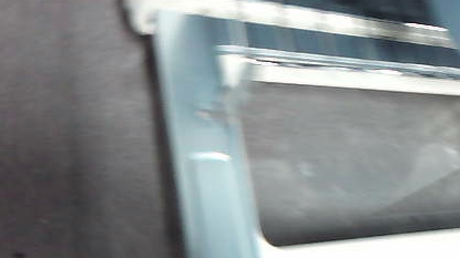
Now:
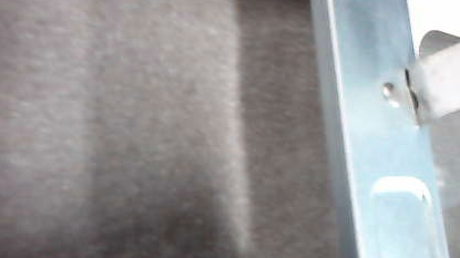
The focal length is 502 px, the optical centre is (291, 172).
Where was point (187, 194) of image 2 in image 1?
[124, 183]
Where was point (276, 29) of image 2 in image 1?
hidden
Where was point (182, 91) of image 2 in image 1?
[119, 133]
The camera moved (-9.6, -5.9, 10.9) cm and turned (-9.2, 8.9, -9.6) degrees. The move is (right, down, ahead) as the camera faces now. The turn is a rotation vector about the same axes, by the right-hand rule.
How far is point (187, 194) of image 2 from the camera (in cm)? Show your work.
Same point in image 1: (124, 183)
Lens distortion: small
Corrected for the turn = (124, 183) rotated by (9.2, -8.9, 9.6) degrees = (37, 63)
Parallax in x = 37 - 187 = -150 px
Pixels from centre = 37 - 291 = -254 px
Depth = (focal length * move right - pixels from centre * move ahead) / parallax = (502 * (-9.6) - (-254) * 10.9) / (-150) = (-4819.2 - (-2768.6)) / (-150) = -2050.6 / (-150) = 13.7 cm
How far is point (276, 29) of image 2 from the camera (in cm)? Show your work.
Same point in image 1: hidden, so can't triangulate
Estimated depth ≈ 16.6 cm
